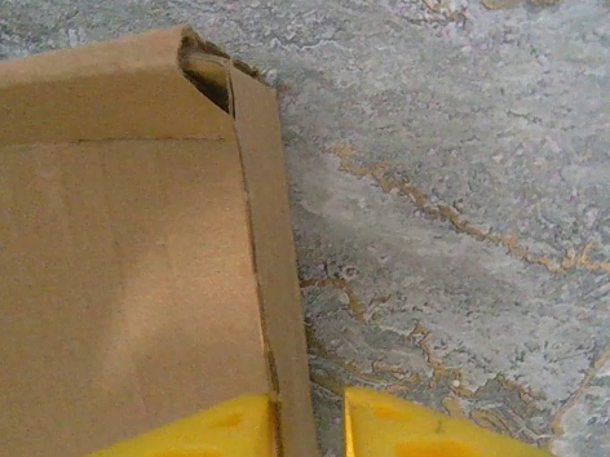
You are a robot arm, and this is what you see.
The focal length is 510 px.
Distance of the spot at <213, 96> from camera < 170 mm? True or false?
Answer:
true
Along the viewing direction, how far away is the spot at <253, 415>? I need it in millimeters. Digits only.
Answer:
80
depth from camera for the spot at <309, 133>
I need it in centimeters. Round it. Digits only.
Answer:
12
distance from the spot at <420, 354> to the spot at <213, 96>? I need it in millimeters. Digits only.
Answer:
75
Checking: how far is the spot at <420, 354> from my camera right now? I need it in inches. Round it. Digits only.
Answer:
5
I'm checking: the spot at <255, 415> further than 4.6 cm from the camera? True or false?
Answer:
true
